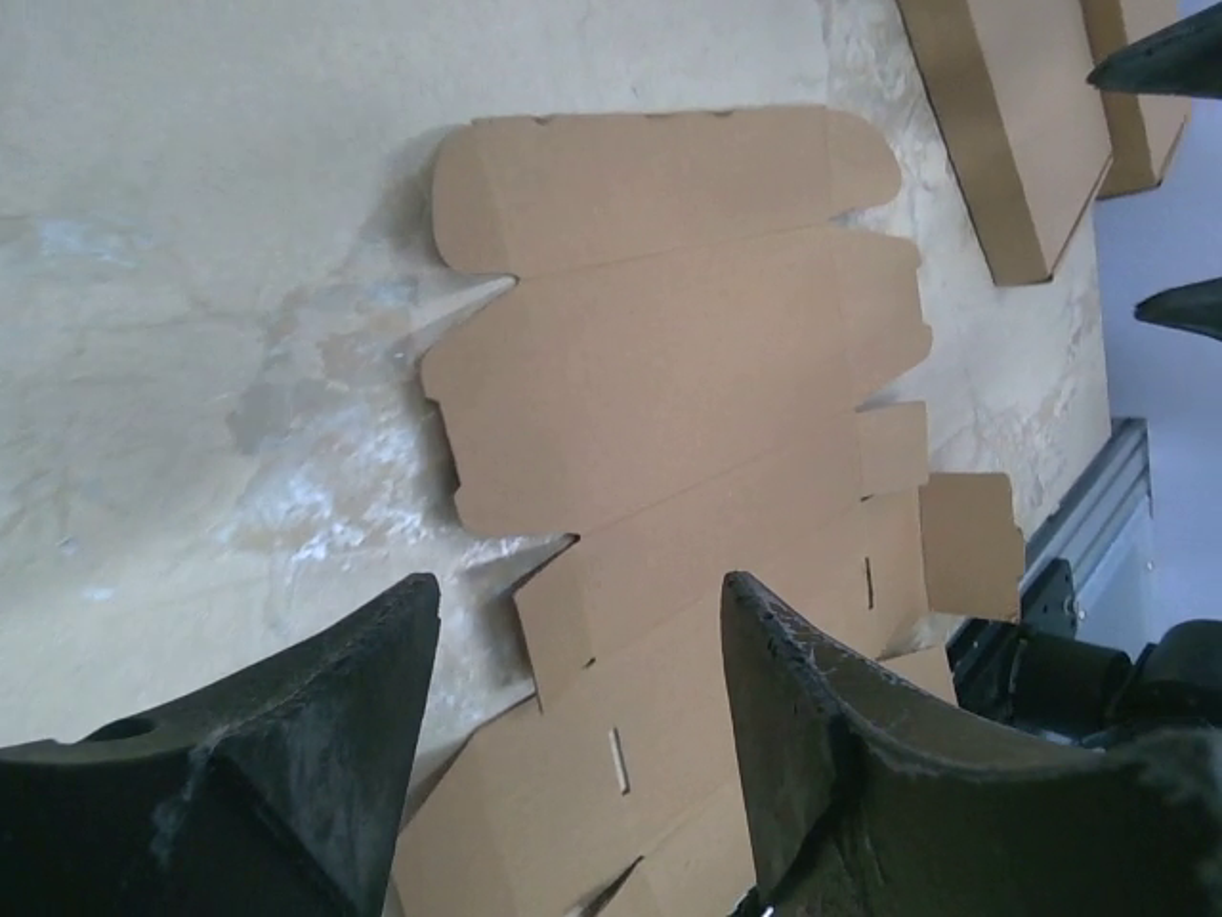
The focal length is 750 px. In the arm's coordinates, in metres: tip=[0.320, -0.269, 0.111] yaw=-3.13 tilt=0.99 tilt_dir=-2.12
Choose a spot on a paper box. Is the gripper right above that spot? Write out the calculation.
Paper box: at (652, 402)
Going straight down, the gripper lands at: (385, 537)
Gap right in the image ≈ 0.106 m
Gap up in the image ≈ 0.044 m
Image right, in the arm's axes = (cos(yaw), sin(yaw)) = (cos(-3.13), sin(-3.13)) = (-1.000, -0.012)
Image up, in the arm's axes = (-sin(yaw), cos(yaw)) = (0.012, -1.000)
Move = gap right * image right + gap up * image up = 0.106 * (-1.000, -0.012) + 0.044 * (0.012, -1.000) = (-0.105, -0.045) m
Target = tip + move = (0.320, -0.269) + (-0.105, -0.045) = (0.215, -0.314) m
Length of the move = sqrt((-0.105)^2 + (-0.045)^2) = 0.114 m
Lined up (within 0.02 m)? 0.114 >= 0.02, so no
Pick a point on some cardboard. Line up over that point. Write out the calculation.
Cardboard: at (1003, 62)
Going straight down, the gripper lands at: (385, 537)
Gap right in the image ≈ 0.317 m
Gap up in the image ≈ 0.226 m
Image right, in the arm's axes = (cos(yaw), sin(yaw)) = (cos(-3.13), sin(-3.13)) = (-1.000, -0.012)
Image up, in the arm's axes = (-sin(yaw), cos(yaw)) = (0.012, -1.000)
Move = gap right * image right + gap up * image up = 0.317 * (-1.000, -0.012) + 0.226 * (0.012, -1.000) = (-0.314, -0.230) m
Target = tip + move = (0.320, -0.269) + (-0.314, -0.230) = (0.006, -0.499) m
Length of the move = sqrt((-0.314)^2 + (-0.230)^2) = 0.389 m
Lined up before the move (within 0.02 m)? 0.389 >= 0.02, so no
